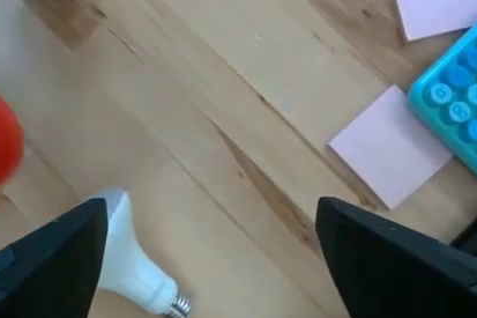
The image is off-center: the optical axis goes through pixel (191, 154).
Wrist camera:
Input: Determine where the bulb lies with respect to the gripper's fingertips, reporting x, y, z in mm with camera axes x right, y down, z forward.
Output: [-53, 74, 172]
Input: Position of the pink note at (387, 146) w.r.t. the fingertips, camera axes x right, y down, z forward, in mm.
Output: [156, -24, 205]
